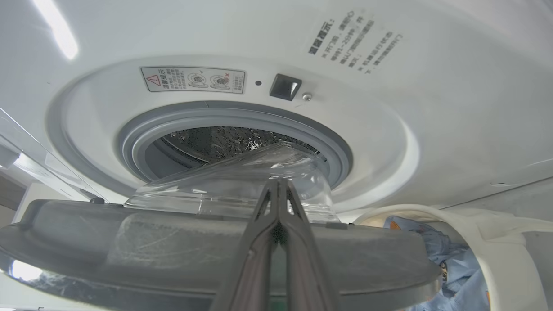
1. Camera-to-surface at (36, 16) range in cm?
11.7 cm
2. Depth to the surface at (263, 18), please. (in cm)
10.6 cm
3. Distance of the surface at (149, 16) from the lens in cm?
11.1 cm
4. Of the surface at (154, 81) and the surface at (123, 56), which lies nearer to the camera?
the surface at (123, 56)
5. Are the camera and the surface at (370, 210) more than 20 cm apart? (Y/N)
Y
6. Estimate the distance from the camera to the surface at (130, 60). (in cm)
14.1 cm
